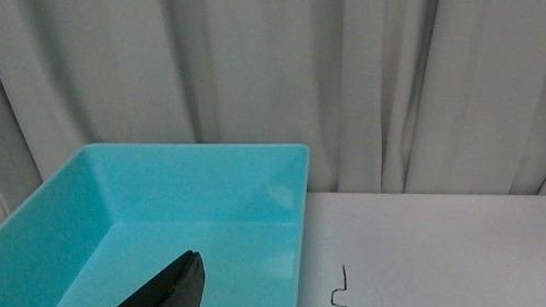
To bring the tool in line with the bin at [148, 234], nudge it left.
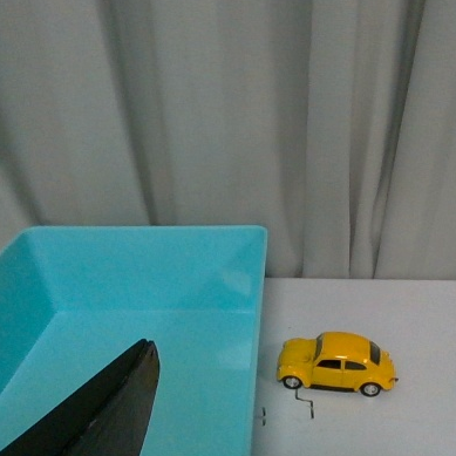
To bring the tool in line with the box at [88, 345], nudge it left.
